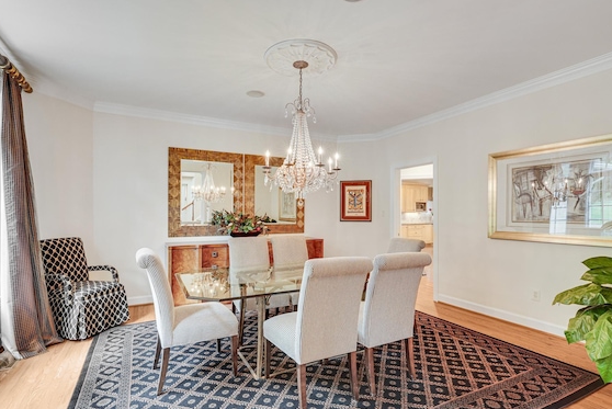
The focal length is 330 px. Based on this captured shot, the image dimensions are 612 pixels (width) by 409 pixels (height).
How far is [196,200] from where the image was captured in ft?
15.5

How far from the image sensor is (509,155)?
12.4 ft

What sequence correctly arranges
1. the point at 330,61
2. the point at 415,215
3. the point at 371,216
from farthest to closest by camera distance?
the point at 415,215 → the point at 371,216 → the point at 330,61

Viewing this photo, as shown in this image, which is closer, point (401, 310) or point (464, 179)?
point (401, 310)

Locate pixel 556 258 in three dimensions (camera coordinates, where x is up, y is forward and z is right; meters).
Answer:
(-0.55, 3.36, 2.57)

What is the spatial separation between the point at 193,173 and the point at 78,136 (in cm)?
143

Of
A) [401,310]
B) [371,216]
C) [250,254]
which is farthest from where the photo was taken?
[371,216]

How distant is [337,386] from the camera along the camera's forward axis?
2.34 meters

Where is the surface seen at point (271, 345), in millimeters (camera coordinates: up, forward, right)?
(-1144, 2587, -280)

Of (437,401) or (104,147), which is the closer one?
(437,401)

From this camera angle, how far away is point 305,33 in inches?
99.8

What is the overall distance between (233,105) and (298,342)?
3.25 m

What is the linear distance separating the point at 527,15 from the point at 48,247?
473cm

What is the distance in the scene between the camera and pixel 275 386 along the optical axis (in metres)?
2.32

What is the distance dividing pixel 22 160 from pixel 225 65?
2.04m

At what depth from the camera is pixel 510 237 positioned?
3743mm

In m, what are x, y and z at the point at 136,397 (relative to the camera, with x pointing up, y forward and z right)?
(-1.32, 2.16, -1.15)

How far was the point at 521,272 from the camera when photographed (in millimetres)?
3647

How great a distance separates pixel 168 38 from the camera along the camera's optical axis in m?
2.61

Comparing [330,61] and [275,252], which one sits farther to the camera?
[275,252]

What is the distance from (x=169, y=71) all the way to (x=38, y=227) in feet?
7.06

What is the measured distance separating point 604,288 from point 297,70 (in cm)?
299

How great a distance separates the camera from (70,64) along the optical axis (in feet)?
10.1
